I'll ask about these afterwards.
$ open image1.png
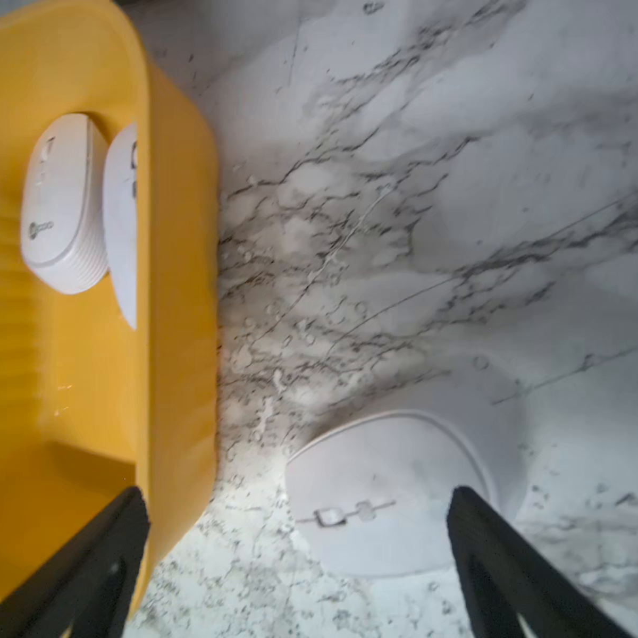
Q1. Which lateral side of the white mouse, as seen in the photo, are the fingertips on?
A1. right

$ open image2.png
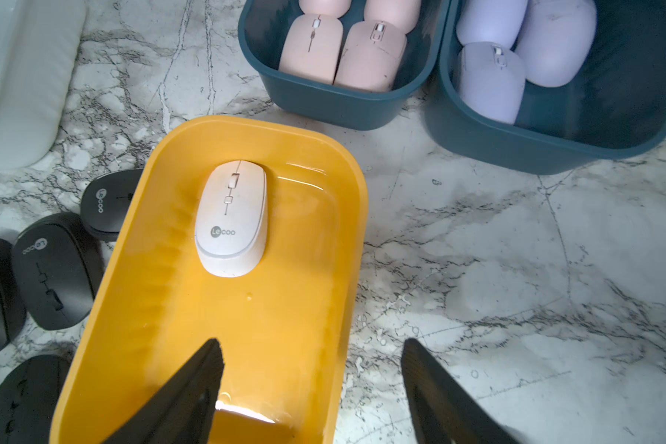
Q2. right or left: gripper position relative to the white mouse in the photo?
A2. right

